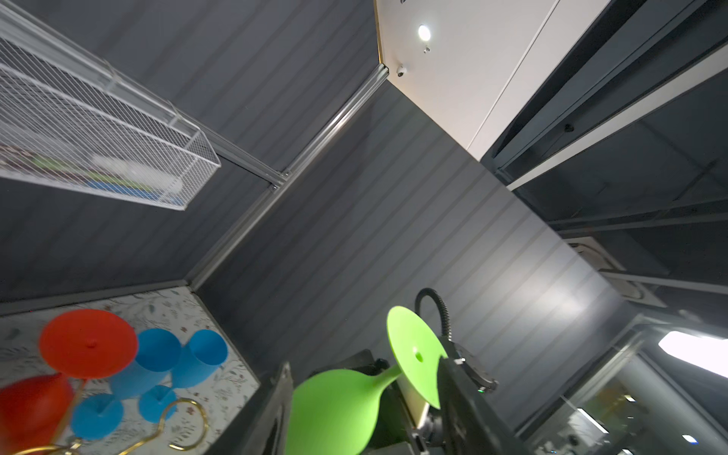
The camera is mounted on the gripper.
- Report the depth value at pixel (396,181). Use mm. A rough figure will do.
- 823 mm
- Report the depth value at pixel (405,356). Use mm. A rough figure will do.
- 176 mm
- Report the depth value at pixel (104,276). Use mm. A rough figure will do.
- 618 mm
- Report the depth value at pixel (345,297). Use mm. A rough figure will do.
- 818 mm
- Report the depth value at pixel (139,182). Use mm. A rough figure will do.
- 402 mm
- Report the depth value at pixel (319,121). Use mm. A rough figure will do.
- 813 mm
- What distance is pixel (271,105) from the camera at in mm? A rough figure will do.
- 621 mm
